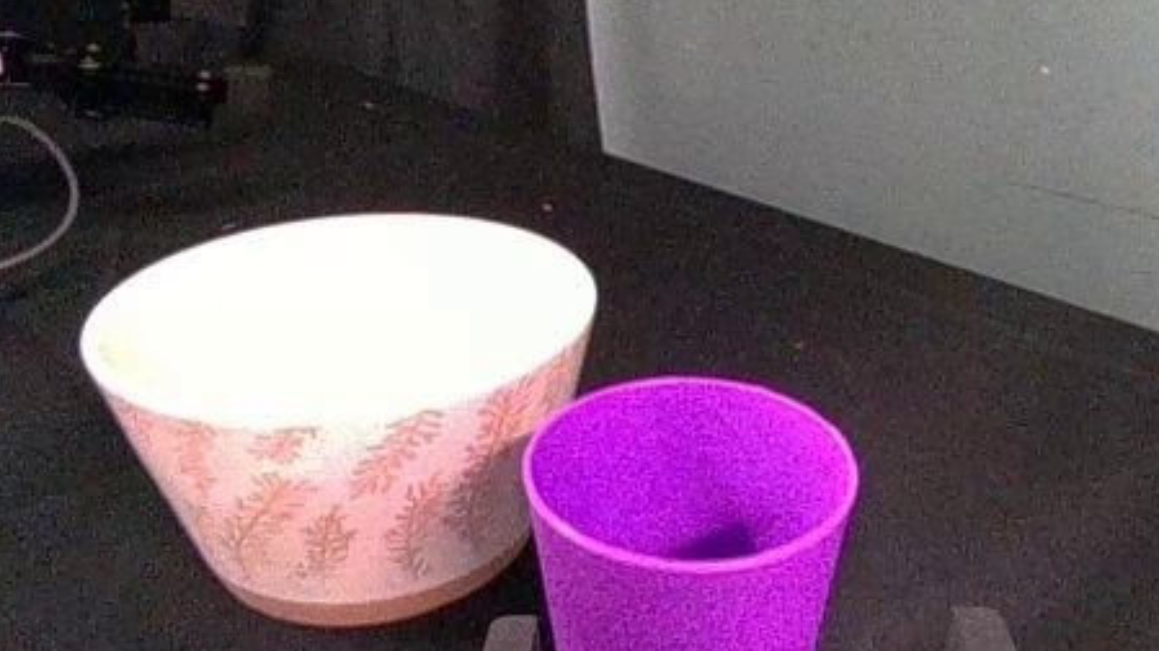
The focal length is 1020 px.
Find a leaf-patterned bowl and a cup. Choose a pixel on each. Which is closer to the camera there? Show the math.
Leaf-patterned bowl: pixel (329, 386), depth ≈ 33.1 cm
Cup: pixel (690, 499), depth ≈ 23.6 cm
Depths: 23.6 < 33.1
Answer: cup
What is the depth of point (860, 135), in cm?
87.8
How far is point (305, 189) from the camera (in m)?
0.593
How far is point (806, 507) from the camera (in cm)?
21.6
